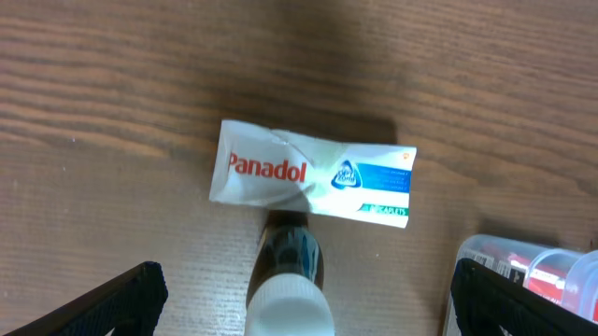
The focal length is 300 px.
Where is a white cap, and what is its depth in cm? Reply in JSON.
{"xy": [287, 309], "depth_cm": 9.6}
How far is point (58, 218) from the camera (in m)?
0.197
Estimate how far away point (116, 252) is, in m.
0.199
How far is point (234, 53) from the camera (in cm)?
21.0
